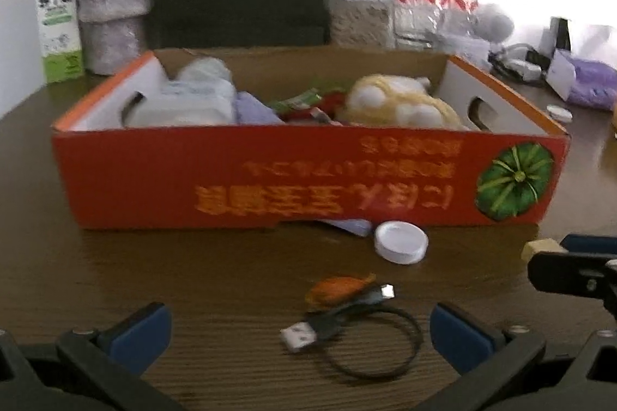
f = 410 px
Where would you grab the milk carton at (56, 15), its left or right side, to pull it out toward the nearest side edge of the image?
left

Would a small pan to the left move the milk carton at (56, 15) closer to the edge of the picture?
no

